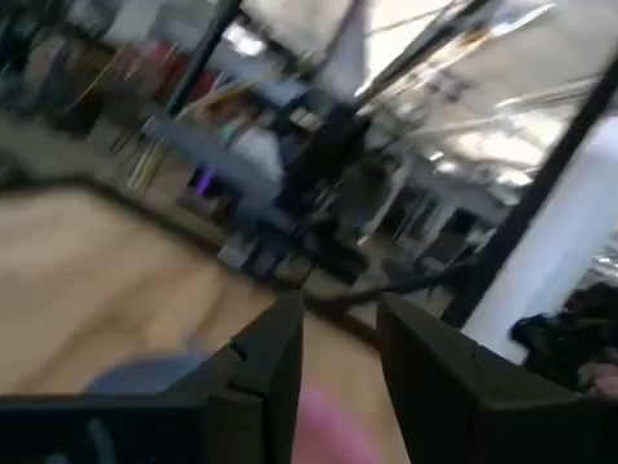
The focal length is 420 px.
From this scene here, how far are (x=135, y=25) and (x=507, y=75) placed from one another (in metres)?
3.563

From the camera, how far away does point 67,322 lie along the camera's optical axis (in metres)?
0.417

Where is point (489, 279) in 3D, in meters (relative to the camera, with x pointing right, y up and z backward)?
(0.331, -0.086, -0.766)

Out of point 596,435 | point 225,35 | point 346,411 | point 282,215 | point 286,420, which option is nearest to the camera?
point 596,435

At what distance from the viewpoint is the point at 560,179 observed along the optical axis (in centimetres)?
69.8

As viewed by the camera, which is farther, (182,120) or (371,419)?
(182,120)

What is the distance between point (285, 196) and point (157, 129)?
58.6 centimetres

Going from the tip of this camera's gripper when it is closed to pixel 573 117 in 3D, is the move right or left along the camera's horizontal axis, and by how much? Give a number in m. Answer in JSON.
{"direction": "right", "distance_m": 0.422}

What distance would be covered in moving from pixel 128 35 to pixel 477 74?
11.081 feet

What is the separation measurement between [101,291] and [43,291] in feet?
0.229

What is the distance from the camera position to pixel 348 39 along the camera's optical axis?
1.109m

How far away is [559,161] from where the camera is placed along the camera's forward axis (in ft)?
2.276

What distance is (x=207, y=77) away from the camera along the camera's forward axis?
1221 millimetres

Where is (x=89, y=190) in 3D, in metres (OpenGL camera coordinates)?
(-0.421, 0.080, -0.790)

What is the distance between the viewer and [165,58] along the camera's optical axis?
4.254m

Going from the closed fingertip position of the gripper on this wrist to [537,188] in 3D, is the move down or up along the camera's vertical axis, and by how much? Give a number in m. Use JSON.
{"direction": "up", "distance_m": 0.093}

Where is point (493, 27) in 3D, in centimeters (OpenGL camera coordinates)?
(140.9, 155.9, -319.6)

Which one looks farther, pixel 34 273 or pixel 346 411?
pixel 346 411

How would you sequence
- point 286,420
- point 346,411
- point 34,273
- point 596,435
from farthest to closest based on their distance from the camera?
point 346,411 → point 34,273 → point 286,420 → point 596,435

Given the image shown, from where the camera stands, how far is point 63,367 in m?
0.362

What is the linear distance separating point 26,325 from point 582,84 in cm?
411.8

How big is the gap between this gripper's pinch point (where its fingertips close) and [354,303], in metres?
0.745

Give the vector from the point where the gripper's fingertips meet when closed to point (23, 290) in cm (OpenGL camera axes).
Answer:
(-30.6, -4.1, -31.6)

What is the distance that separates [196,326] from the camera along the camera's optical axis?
0.549 m

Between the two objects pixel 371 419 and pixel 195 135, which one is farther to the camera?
pixel 195 135

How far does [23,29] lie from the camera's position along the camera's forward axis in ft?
11.639

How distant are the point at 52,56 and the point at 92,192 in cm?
377.3
